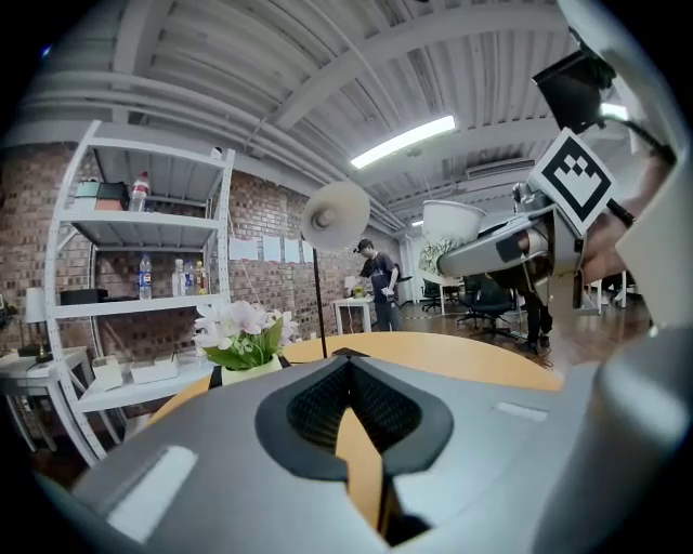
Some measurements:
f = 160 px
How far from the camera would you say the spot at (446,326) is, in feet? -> 8.8 feet
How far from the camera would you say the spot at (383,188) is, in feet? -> 10.4 feet
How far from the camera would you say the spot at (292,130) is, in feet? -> 5.1 feet
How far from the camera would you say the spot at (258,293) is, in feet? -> 5.0 feet
